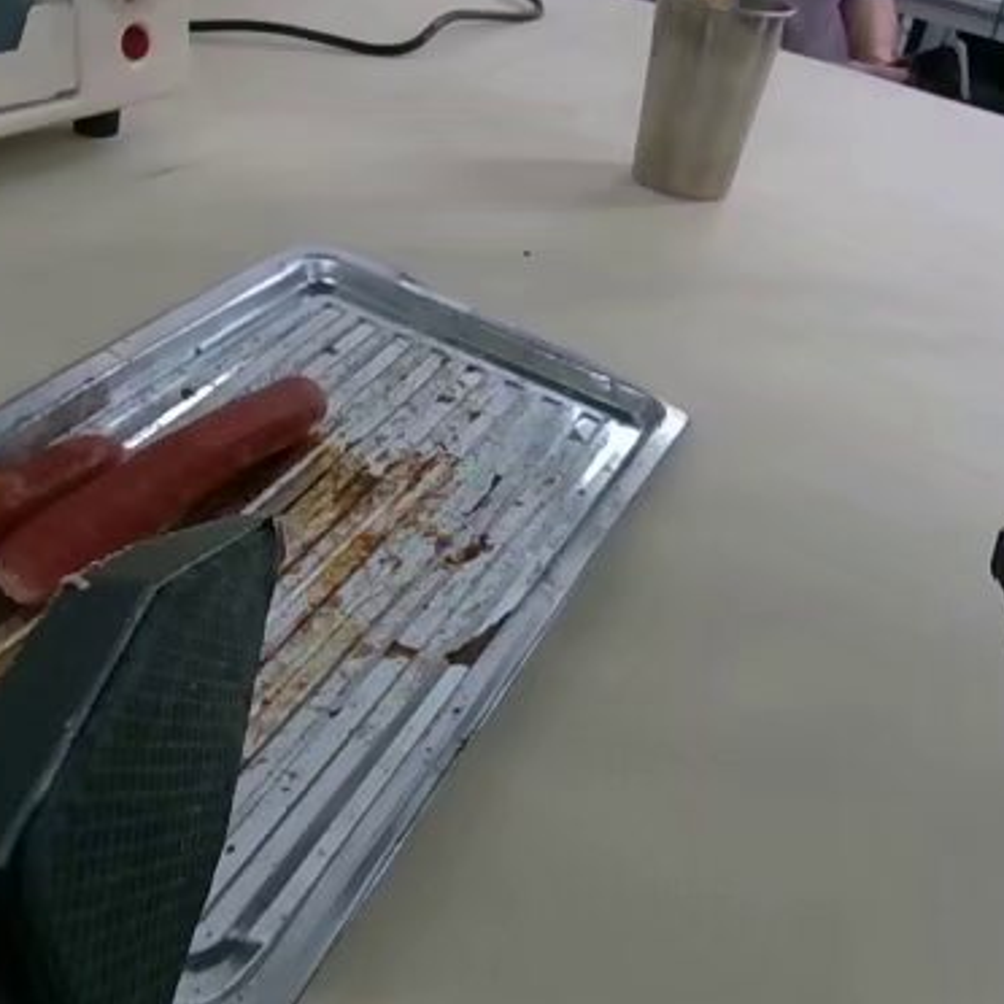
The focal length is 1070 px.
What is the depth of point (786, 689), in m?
0.239
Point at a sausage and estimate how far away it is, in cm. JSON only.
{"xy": [130, 503], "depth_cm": 23.0}
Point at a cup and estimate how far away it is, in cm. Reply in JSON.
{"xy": [713, 55], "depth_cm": 46.0}
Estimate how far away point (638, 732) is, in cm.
22.2
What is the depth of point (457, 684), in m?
0.220
